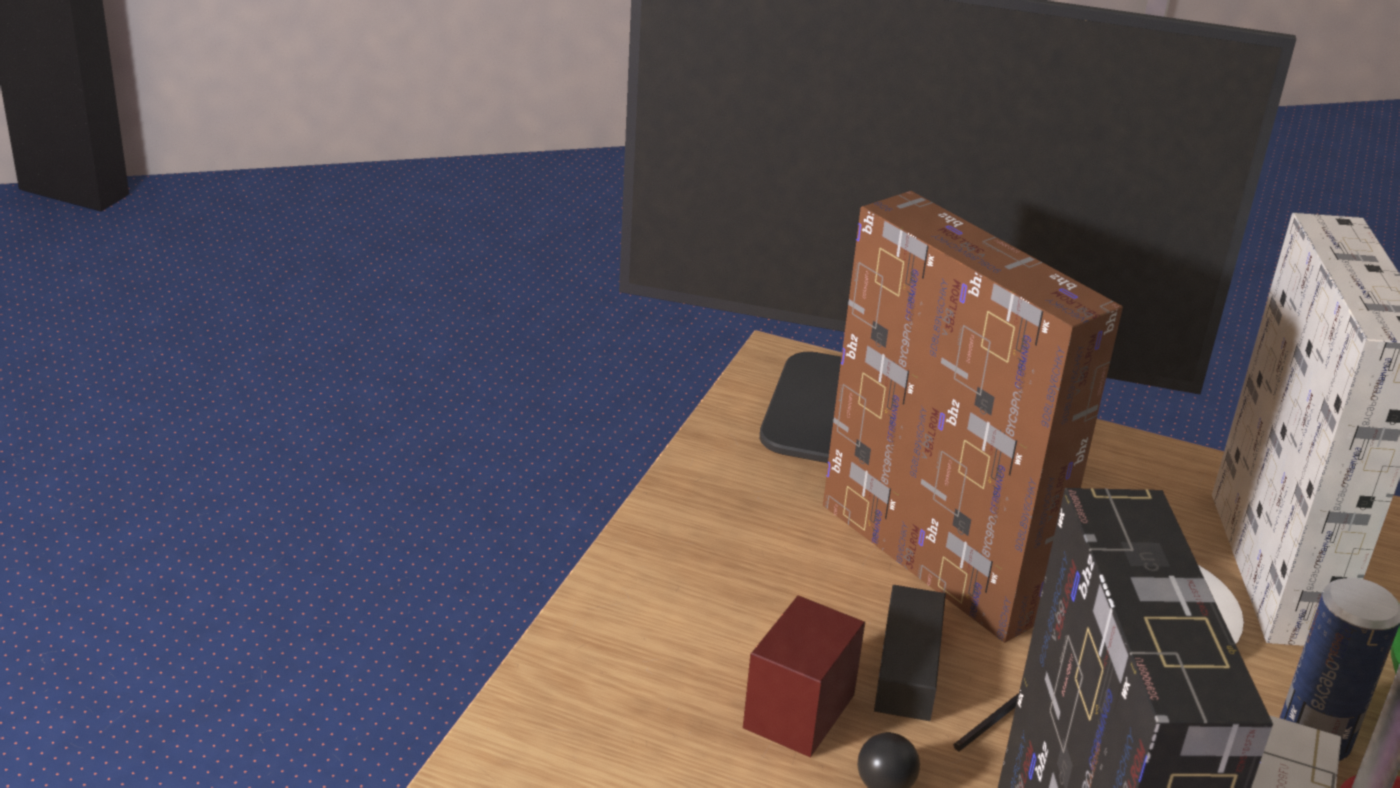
The z-distance from the camera to the ball at x=888, y=762 is 1.12 meters.
The camera sees point x=1208, y=372 at a depth of 2.86 meters.
The monitor at x=955, y=124 has a depth from the camera of 1.36 meters.
The box at x=1315, y=424 is at a depth of 1.23 meters.
